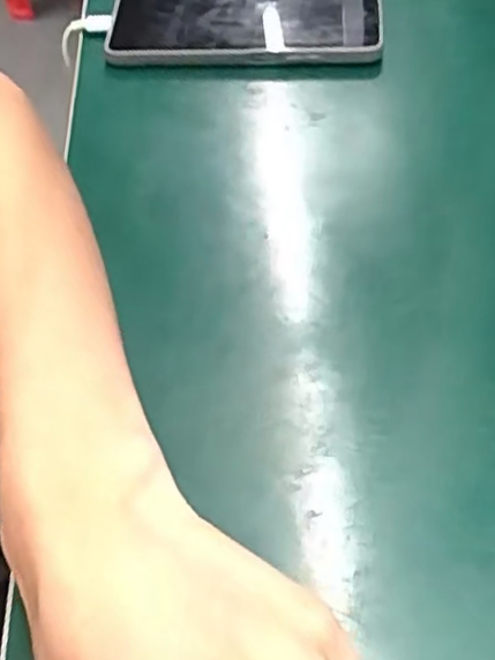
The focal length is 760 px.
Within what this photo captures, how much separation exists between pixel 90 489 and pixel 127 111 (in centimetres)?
27.9

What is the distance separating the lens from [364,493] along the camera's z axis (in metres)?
0.297

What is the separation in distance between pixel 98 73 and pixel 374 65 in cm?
16.8

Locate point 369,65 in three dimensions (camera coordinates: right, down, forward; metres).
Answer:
(0.071, -0.153, 0.440)

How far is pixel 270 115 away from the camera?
0.432m

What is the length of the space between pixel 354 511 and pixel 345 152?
0.677 feet

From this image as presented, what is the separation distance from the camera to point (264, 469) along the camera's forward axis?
31.0 centimetres

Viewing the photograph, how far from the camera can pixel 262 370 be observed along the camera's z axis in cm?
33.5

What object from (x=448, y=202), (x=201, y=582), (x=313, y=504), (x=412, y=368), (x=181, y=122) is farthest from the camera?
(x=181, y=122)

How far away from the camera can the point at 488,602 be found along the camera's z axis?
10.63 inches

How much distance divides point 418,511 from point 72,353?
0.144 m

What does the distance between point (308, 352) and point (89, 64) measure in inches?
10.07

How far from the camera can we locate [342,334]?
1.129ft

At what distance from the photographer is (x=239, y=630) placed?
203 millimetres

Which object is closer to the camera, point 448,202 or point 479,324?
point 479,324

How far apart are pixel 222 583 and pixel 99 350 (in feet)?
0.356

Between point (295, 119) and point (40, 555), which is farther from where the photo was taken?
point (295, 119)

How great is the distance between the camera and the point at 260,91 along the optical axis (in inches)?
17.50

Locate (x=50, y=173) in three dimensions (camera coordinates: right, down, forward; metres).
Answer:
(-0.088, -0.070, 0.346)

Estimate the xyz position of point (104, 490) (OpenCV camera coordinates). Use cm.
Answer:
(-4.5, 5.1, 24.3)

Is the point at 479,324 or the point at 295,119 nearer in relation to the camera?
the point at 479,324

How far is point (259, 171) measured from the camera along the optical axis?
0.412 m

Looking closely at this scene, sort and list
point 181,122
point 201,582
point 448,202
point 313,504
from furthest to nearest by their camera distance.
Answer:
point 181,122 > point 448,202 > point 313,504 > point 201,582
